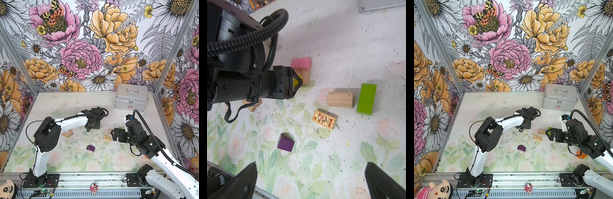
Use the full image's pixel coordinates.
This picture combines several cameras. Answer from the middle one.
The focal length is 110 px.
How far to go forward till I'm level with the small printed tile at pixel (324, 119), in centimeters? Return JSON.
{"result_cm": 17.4}
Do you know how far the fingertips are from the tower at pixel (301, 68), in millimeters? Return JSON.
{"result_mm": 289}
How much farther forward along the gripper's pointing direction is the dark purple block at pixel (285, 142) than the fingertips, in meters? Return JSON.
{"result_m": 0.177}
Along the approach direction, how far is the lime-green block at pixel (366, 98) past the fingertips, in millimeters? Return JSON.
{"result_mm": 152}
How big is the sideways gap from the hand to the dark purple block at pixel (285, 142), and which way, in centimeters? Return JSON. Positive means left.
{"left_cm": 7.0}
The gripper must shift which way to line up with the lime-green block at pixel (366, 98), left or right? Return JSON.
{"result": "right"}
